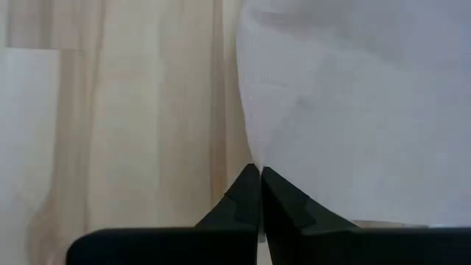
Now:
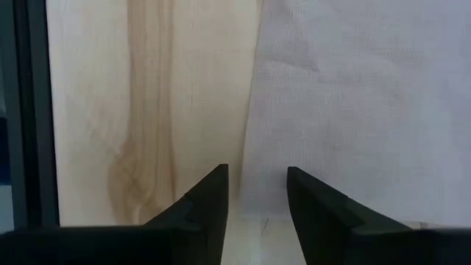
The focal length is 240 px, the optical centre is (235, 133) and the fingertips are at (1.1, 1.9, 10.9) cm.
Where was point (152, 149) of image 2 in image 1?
[69, 204]
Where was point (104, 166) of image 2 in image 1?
[24, 221]
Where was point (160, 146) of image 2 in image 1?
[76, 201]
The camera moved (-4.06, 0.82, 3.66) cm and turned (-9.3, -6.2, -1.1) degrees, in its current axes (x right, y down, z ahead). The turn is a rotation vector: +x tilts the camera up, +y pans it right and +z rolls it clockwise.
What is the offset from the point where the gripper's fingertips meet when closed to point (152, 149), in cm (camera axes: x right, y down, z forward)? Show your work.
In image 1: (69, 204)
Lens distortion: small
Without the rotation = (69, 204) rotated by (9.3, 6.2, 1.1) degrees = (108, 157)
Shift in x = 108 - 152 = -44 px
Pixels from centre = 108 - 235 = -127 px
Depth = (focal length * move right - pixels from centre * move ahead) / shift = (240 * (-4.06) - (-127) * 3.66) / (-44) = (-974.4 - (-464.82)) / (-44) = -509.58 / (-44) = 11.6 cm
Right of the camera = (x - centre x) * depth / focal length = (152 - 235) * 11.6 / 240 = -4.0 cm
Down from the camera = (y - centre y) * depth / focal length = (149 - 133) * 11.6 / 240 = 0.8 cm
Offset = (right, down, depth) - fingertips = (-4.0, 0.8, 11.6) - (1.1, 1.9, 10.9) = (-5.1, -1.1, 0.7) cm
Would closing now pinch that exact spot? no
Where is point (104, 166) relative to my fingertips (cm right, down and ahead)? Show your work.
In image 1: (24, 221)
Lens distortion: small
Without the rotation = (24, 221) rotated by (9.3, 6.2, 1.1) degrees = (72, 170)
Shift in x = 72 - 104 = -32 px
Pixels from centre = 72 - 235 = -163 px
Depth = (focal length * move right - pixels from centre * move ahead) / shift = (240 * (-4.06) - (-163) * 3.66) / (-32) = (-974.4 - (-596.58)) / (-32) = -377.82 / (-32) = 11.8 cm
Right of the camera = (x - centre x) * depth / focal length = (104 - 235) * 11.8 / 240 = -6.4 cm
Down from the camera = (y - centre y) * depth / focal length = (166 - 133) * 11.8 / 240 = 1.6 cm
Offset = (right, down, depth) - fingertips = (-6.4, 1.6, 11.8) - (1.1, 1.9, 10.9) = (-7.5, -0.3, 0.9) cm
Would closing now pinch that exact spot? no
